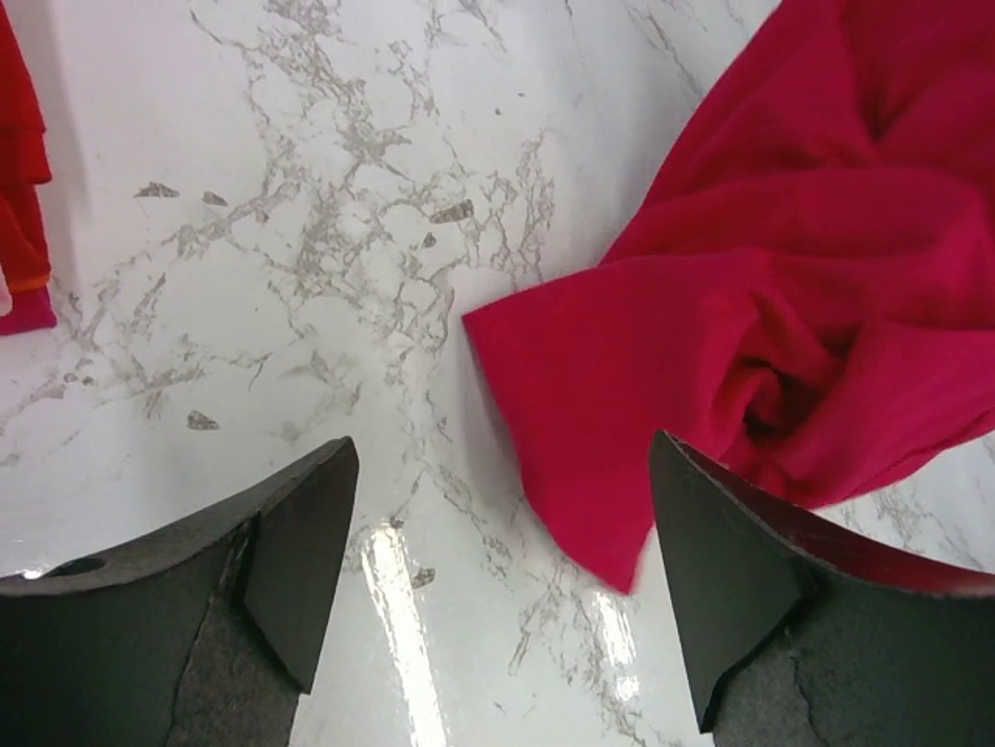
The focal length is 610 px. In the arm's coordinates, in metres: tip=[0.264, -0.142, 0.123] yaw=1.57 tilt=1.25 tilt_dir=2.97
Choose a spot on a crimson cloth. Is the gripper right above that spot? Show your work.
Crimson cloth: at (19, 249)
Where the gripper would land: (374, 503)
Offset right in the image ≈ -0.121 m
Offset up in the image ≈ 0.060 m
Image right, in the arm's axes = (cos(yaw), sin(yaw)) = (cos(1.57), sin(1.57)) = (0.001, 1.000)
Image up, in the arm's axes = (-sin(yaw), cos(yaw)) = (-1.000, 0.001)
Move = offset right × image right + offset up × image up = -0.121 × (0.001, 1.000) + 0.060 × (-1.000, 0.001) = (-0.060, -0.121) m
Goal = tip + move = (0.264, -0.142) + (-0.060, -0.121) = (0.204, -0.263) m
Distance to move = √((-0.060)² + (-0.121)²) = 0.135 m
Lined up (within 0.02 m)? 0.135 ≥ 0.02, so no
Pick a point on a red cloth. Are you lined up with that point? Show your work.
Red cloth: at (789, 310)
Where the gripper would land: (374, 503)
Offset right in the image ≈ 0.130 m
Offset up in the image ≈ 0.068 m
Image right, in the arm's axes = (cos(yaw), sin(yaw)) = (cos(1.57), sin(1.57)) = (0.001, 1.000)
Image up, in the arm's axes = (-sin(yaw), cos(yaw)) = (-1.000, 0.001)
Move = offset right × image right + offset up × image up = 0.130 × (0.001, 1.000) + 0.068 × (-1.000, 0.001) = (-0.068, 0.130) m
Goal = tip + move = (0.264, -0.142) + (-0.068, 0.130) = (0.196, -0.012) m
Distance to move = √((-0.068)² + 0.130²) = 0.147 m
Lined up (within 0.02 m)? 0.147 ≥ 0.02, so no
